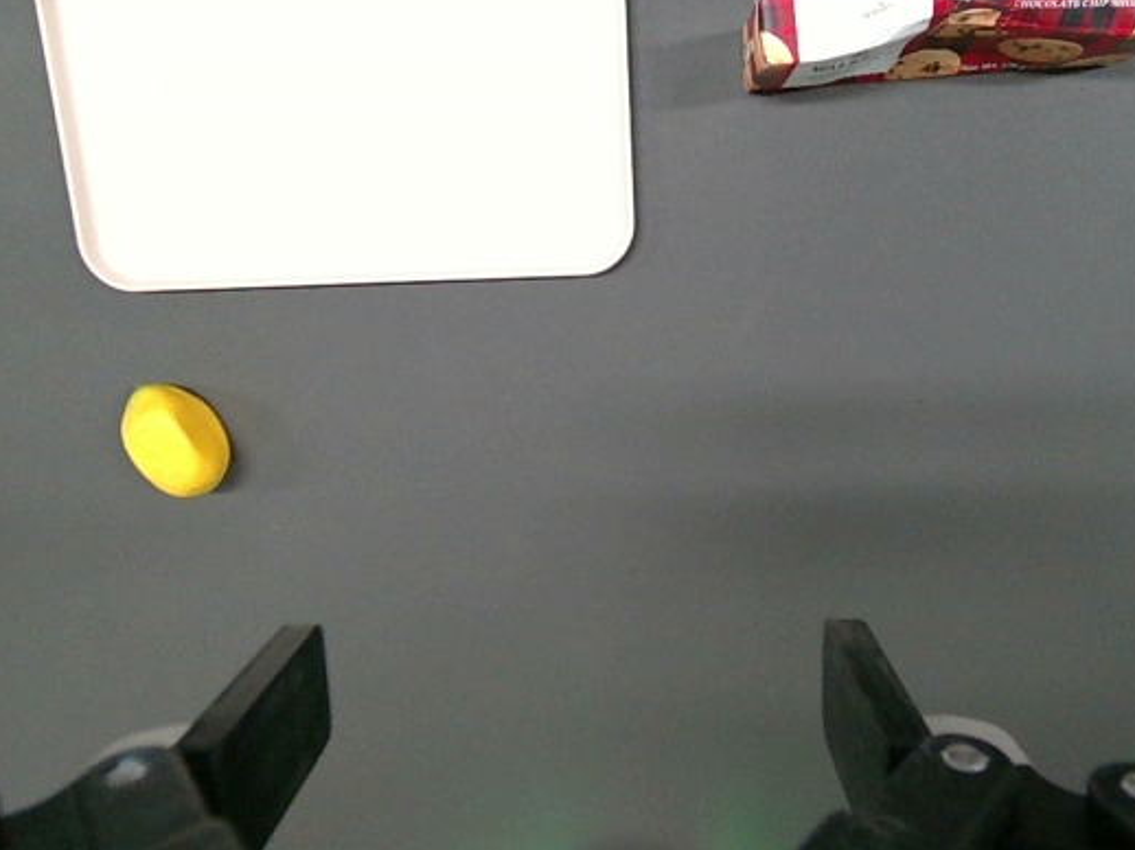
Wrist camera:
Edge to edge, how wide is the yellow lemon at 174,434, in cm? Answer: 8.3
